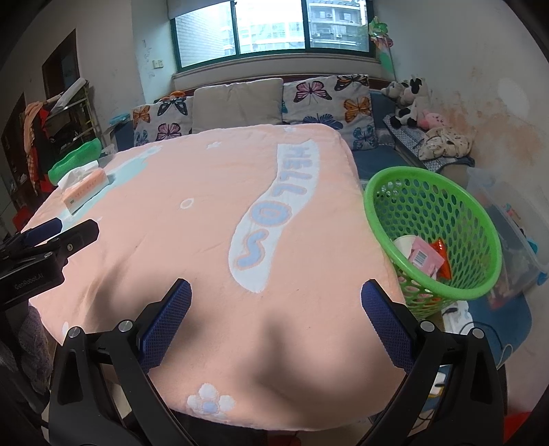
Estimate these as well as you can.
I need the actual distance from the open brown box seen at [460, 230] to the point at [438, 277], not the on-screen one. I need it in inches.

open brown box not visible

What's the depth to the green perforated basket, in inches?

approximately 13.0 inches

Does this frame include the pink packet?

yep

